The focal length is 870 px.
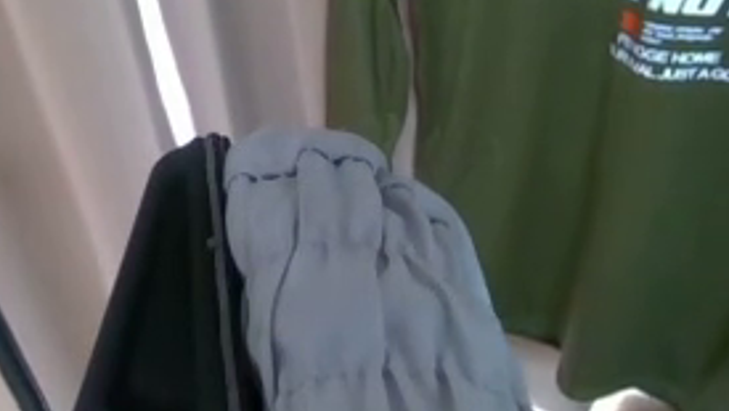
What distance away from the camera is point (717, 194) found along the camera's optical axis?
65.1 cm

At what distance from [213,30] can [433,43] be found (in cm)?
17.5

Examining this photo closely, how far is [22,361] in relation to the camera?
661 millimetres

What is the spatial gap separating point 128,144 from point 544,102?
1.143ft

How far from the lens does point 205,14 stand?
2.239ft

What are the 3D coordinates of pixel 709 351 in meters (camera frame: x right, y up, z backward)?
(0.261, -0.114, -0.753)

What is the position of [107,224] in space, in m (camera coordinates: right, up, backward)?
(-0.267, -0.019, -0.878)

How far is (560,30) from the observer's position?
0.646 metres

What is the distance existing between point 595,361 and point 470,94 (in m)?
0.260

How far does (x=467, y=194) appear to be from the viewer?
31.11 inches

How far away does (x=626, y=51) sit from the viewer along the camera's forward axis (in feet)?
2.029

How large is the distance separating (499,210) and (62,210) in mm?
427

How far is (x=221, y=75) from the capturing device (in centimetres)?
73.7

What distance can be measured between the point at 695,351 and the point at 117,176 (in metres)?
0.511

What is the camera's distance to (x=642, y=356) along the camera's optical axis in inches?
30.81

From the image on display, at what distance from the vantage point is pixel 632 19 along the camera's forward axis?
0.604m

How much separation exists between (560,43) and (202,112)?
29.7 centimetres

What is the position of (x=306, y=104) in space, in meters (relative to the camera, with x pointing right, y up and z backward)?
(-0.057, 0.094, -0.819)
